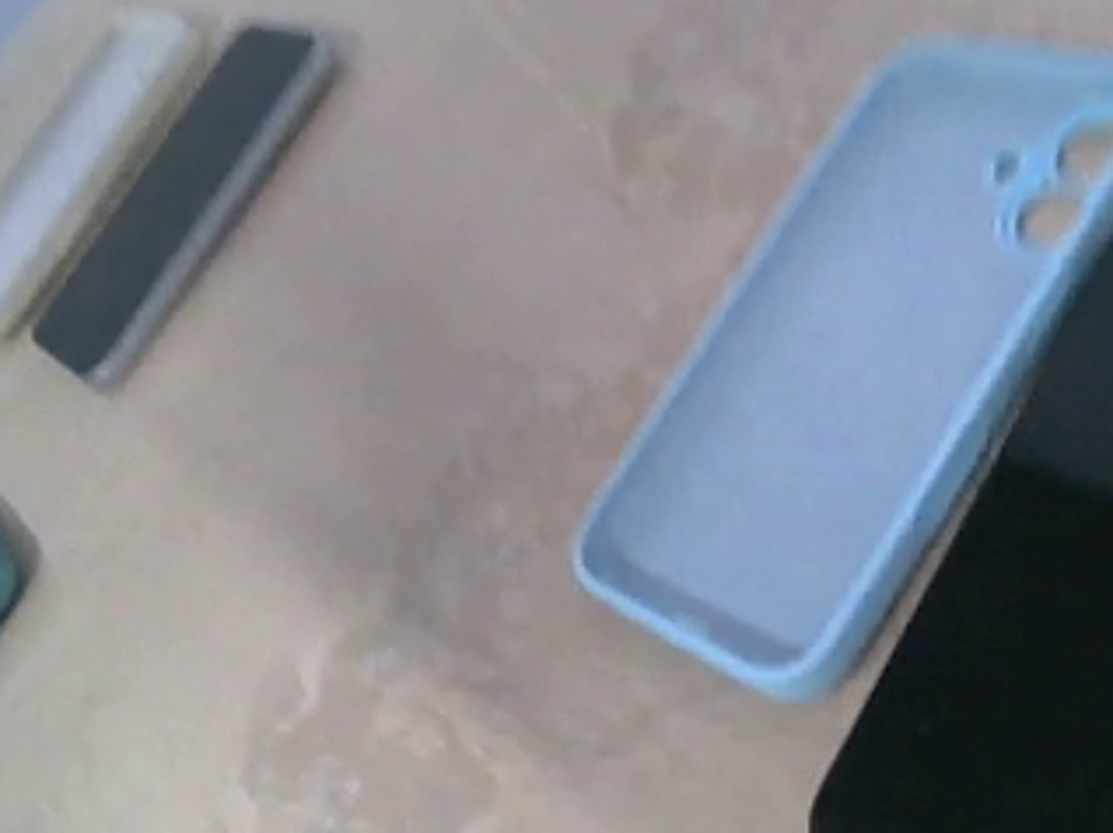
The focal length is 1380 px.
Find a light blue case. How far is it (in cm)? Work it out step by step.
Position in the image: (768, 516)
Endpoints: (683, 650), (1051, 51)
Apparent size = √((1051 - 683)² + (650 - 51)²) = 703 px
True size ≈ 15.4 cm
Depth = focal length × true size / apparent size = 1380 × 15.4 / 703 = 30.2 cm
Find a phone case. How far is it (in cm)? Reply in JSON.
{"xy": [138, 71], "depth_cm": 56.2}
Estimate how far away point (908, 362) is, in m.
0.289
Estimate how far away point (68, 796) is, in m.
0.382
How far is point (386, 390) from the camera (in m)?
0.388
